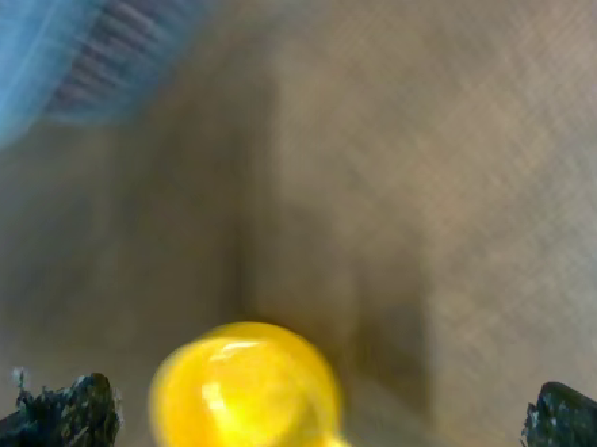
To bring the tool in line with the yellow scoop, nudge it left.
In the gripper's forward direction, the gap from the tips to the yellow scoop measures six centimetres.
